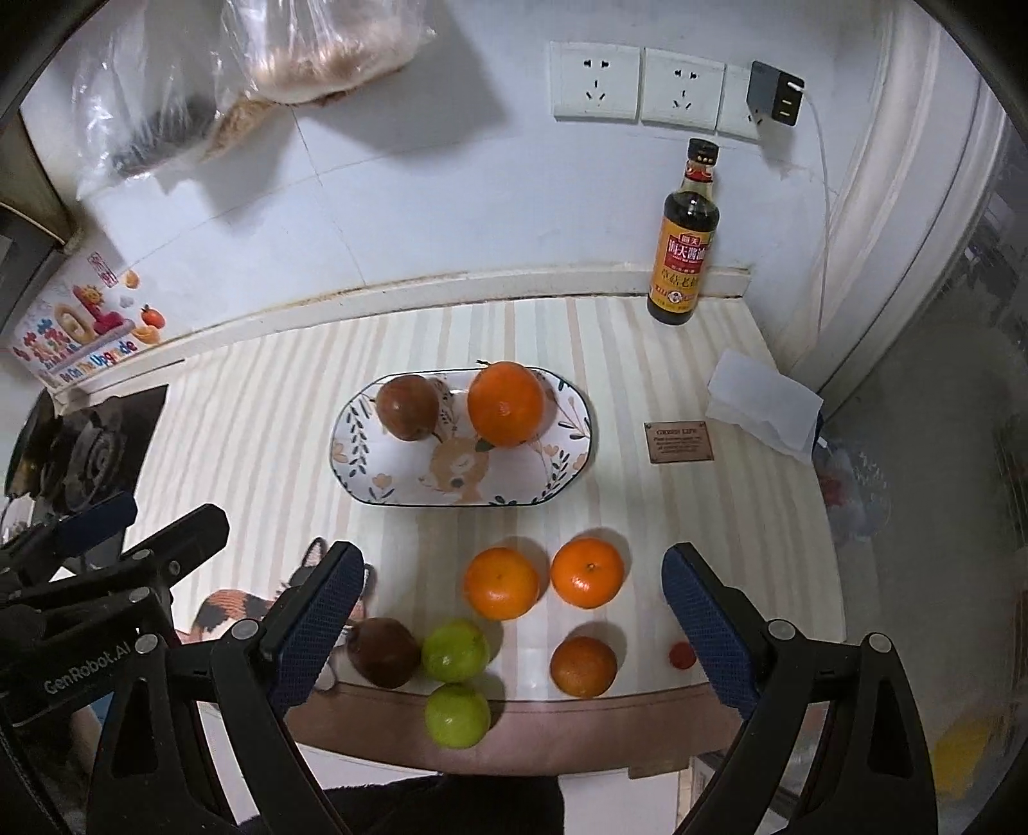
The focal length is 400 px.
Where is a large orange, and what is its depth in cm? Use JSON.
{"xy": [505, 395], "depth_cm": 35.7}
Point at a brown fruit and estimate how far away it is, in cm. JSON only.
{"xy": [408, 401], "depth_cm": 38.0}
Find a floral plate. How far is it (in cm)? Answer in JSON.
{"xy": [448, 467], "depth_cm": 40.4}
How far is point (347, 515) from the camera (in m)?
0.396
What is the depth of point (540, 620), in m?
0.333
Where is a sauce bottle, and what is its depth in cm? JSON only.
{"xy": [691, 212], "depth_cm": 33.9}
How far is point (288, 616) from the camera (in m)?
0.074
